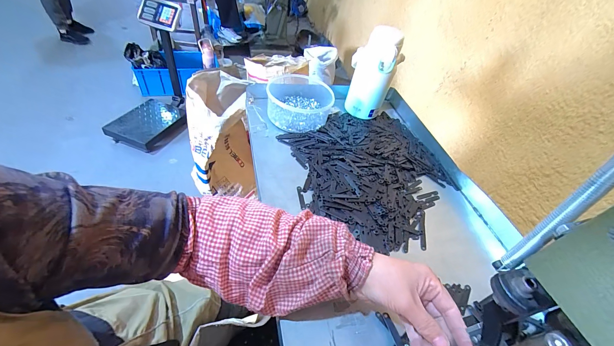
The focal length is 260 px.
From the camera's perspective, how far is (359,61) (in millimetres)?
609

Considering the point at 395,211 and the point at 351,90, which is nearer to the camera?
the point at 395,211

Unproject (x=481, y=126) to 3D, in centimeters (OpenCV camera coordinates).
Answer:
(85.8, -22.9, 128.3)

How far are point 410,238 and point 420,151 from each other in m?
0.23

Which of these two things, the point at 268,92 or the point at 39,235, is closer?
the point at 39,235

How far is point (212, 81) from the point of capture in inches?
47.77

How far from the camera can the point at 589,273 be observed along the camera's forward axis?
0.12 meters

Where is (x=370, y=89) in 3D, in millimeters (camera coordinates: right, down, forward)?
(147, -195, 606)

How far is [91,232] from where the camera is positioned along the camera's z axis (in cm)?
21.8

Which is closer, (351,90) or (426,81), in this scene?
(351,90)

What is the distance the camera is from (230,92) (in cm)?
126.7

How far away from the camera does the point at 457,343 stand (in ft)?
0.89

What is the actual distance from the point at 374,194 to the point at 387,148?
0.487 ft

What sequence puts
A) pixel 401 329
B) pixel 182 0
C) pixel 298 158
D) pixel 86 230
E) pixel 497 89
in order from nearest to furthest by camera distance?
pixel 86 230
pixel 401 329
pixel 298 158
pixel 497 89
pixel 182 0

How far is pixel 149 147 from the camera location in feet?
4.89

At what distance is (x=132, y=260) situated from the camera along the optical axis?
251 mm

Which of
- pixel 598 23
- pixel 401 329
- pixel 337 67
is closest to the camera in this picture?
pixel 401 329

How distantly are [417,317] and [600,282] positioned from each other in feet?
0.60

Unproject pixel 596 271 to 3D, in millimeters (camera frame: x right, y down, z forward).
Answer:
(135, 46, 122)

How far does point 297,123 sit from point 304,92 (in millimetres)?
115

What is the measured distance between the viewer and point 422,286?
0.28m

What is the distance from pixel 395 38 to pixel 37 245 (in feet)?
1.97

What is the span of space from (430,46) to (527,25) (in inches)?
21.29
